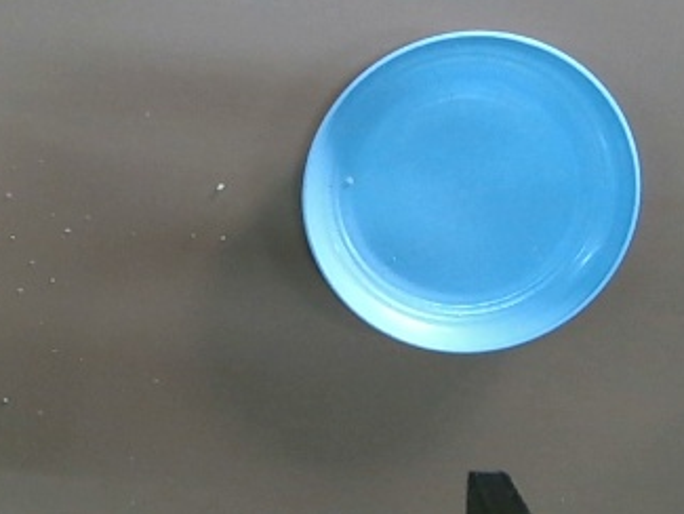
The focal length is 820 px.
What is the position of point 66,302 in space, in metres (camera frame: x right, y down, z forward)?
(-0.182, 0.030, 0.529)

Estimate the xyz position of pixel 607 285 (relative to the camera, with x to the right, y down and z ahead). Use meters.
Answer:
(0.169, 0.017, 0.540)

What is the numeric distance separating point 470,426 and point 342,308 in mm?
123

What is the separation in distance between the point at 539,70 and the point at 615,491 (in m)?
0.30

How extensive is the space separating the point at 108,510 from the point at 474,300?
29.8 cm

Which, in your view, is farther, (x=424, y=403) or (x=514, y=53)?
(x=424, y=403)

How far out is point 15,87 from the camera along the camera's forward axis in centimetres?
48.0

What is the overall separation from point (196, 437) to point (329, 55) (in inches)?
10.78

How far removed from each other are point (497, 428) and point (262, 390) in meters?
0.16

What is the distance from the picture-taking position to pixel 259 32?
18.73 inches

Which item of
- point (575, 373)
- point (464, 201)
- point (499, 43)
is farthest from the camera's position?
point (575, 373)

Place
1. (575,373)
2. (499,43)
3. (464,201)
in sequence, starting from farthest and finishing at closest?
(575,373) > (464,201) > (499,43)

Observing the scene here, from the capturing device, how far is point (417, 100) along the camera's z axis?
1.590 ft

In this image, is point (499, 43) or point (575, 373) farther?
point (575, 373)

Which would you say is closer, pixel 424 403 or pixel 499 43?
pixel 499 43

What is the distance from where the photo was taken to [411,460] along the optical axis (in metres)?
0.58

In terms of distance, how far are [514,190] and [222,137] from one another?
0.18 metres

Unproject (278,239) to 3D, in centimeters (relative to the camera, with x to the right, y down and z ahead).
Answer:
(-4.1, -1.2, 52.0)

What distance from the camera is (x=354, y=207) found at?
0.51 metres

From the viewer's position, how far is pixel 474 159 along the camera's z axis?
50.0cm

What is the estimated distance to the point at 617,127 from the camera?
47.9 cm

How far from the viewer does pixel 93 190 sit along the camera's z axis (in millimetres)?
504

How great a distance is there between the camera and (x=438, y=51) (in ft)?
1.53
